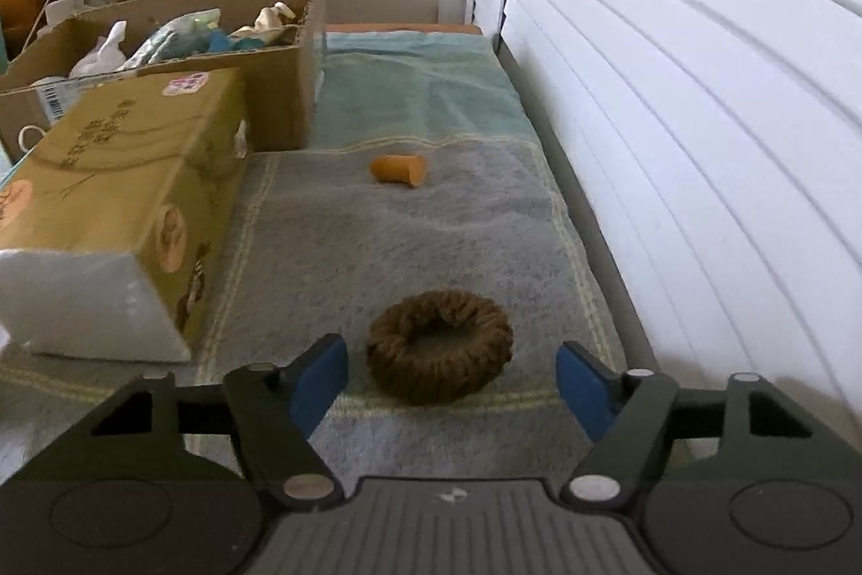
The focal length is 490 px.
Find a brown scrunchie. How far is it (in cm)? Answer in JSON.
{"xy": [445, 377], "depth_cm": 14.4}
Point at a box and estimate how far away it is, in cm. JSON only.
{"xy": [92, 253], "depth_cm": 11.7}
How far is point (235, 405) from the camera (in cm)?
7.7
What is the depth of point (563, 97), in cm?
29.6
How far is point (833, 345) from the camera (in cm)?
9.3
